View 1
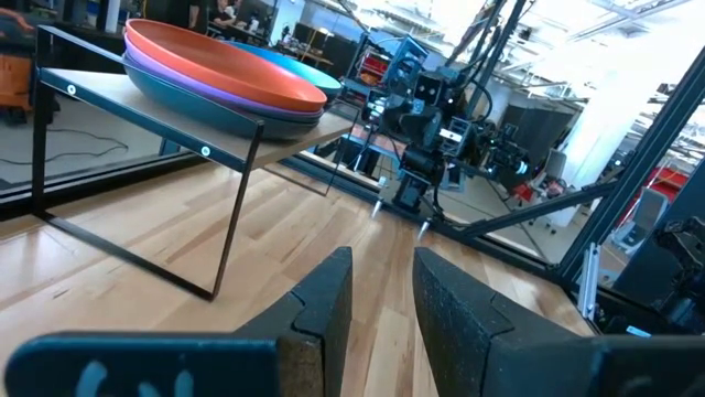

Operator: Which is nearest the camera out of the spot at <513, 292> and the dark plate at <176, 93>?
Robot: the dark plate at <176, 93>
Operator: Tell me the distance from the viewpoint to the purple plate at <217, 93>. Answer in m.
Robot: about 0.328 m
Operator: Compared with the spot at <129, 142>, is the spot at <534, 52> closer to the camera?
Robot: no
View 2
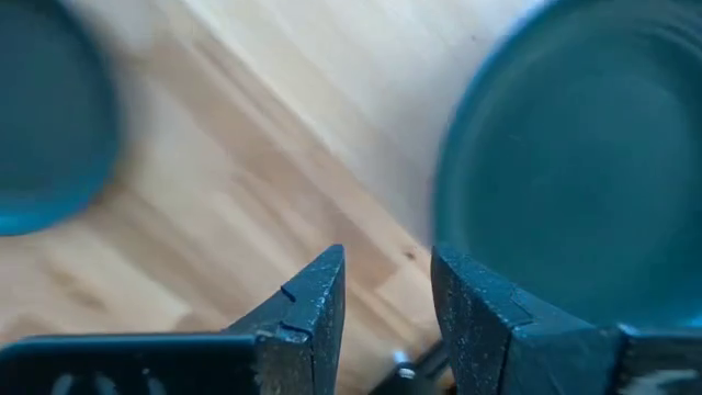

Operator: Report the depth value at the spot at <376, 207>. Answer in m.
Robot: about 0.332 m
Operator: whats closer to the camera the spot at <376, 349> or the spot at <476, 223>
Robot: the spot at <476, 223>
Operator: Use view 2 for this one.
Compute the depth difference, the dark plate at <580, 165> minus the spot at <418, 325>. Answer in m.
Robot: about -0.176 m
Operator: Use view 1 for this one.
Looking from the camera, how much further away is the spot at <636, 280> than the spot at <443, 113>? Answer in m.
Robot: about 1.290 m
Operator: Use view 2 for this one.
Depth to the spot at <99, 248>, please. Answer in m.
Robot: about 0.305 m
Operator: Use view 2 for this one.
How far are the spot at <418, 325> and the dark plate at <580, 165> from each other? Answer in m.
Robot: about 0.236 m
